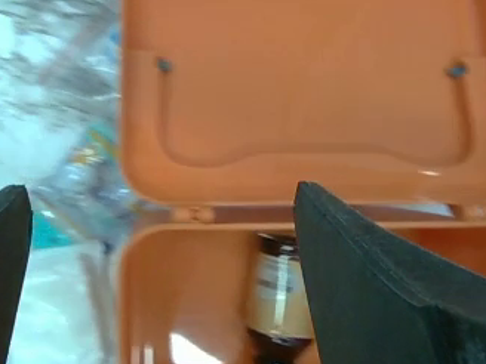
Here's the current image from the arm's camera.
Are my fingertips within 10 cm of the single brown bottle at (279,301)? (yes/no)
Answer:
No.
